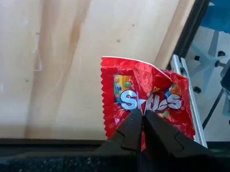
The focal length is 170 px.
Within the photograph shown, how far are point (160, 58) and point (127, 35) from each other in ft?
0.148

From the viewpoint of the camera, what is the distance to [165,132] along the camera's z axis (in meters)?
0.072

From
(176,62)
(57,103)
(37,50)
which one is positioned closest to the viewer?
(37,50)

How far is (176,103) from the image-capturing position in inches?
4.09

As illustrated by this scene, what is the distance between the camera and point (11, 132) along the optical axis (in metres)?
0.137

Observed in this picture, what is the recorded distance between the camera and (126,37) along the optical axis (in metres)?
0.148

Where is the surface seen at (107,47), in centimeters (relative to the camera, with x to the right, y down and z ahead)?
(-0.6, -3.3, 14.4)

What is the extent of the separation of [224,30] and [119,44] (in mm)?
955

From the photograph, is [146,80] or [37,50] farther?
[37,50]

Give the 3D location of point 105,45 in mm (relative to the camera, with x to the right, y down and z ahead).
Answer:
(-7, -33, 143)

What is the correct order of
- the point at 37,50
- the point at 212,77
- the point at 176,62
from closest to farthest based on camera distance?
1. the point at 37,50
2. the point at 176,62
3. the point at 212,77

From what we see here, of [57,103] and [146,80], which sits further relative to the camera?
[57,103]

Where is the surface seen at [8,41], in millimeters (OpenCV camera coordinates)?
(-69, -29, 115)

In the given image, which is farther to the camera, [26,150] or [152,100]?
[26,150]

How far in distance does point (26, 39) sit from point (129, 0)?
0.083 m

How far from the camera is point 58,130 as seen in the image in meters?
0.154

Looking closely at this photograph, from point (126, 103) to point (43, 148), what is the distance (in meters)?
0.090

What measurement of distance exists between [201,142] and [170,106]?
0.068 m

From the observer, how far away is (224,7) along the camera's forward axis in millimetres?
776

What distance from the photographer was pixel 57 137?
156mm

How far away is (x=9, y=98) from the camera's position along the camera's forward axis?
0.128 meters

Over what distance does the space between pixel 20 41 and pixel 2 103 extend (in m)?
0.047

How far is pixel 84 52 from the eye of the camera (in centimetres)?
13.8
